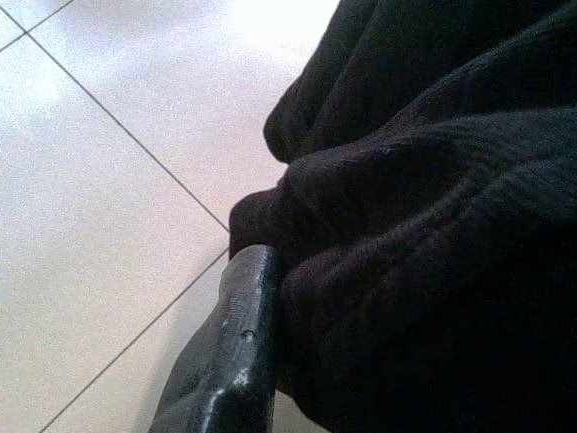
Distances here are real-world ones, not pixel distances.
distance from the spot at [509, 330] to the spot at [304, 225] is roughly 50 millimetres
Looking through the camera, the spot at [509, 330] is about 57 millimetres away.
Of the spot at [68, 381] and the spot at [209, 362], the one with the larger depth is the spot at [68, 381].
